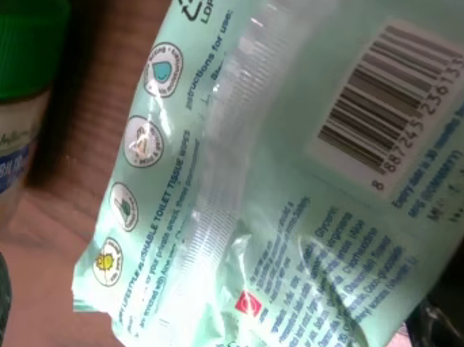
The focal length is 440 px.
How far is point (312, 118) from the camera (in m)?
0.080
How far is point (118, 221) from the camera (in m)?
0.111
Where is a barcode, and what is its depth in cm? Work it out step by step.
Position in the image: (409, 75)
Opposite edges: (344, 172), (434, 37)
Span in the image = sqrt((434 - 344)^2 + (172 - 37)^2) = 162 px
Real span ≈ 2.7 cm
Distance = focal length * real span / span in the image = 440 * 2.7 / 162 = 7.3 cm
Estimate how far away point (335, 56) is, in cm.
7.8
